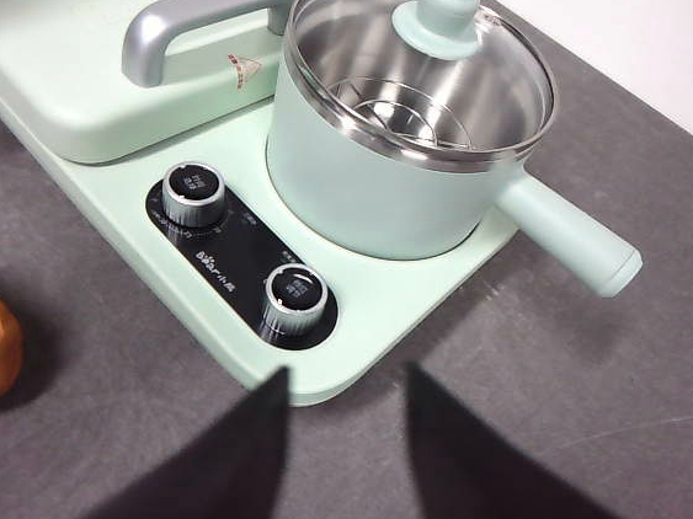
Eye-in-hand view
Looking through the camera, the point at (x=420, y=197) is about 29.0 centimeters away.
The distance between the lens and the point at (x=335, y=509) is 30.0 centimeters.
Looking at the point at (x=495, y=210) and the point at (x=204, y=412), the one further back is the point at (x=495, y=210).
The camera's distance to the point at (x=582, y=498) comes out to 7.1 centimeters.
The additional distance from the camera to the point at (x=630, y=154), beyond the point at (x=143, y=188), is 24.4 centimeters.
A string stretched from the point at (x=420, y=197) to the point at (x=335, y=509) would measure 17.3 centimeters.
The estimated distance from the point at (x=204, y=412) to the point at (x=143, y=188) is 13.2 centimeters.
